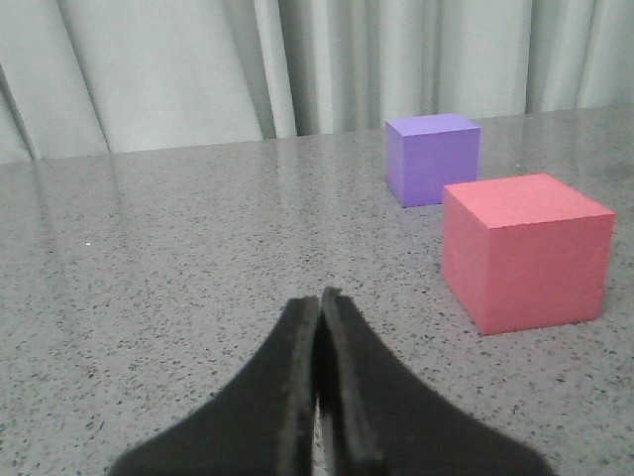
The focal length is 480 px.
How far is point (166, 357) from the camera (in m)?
0.245
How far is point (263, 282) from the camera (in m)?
0.305
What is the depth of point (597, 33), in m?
0.621
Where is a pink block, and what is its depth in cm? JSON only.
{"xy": [527, 240], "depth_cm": 22.3}
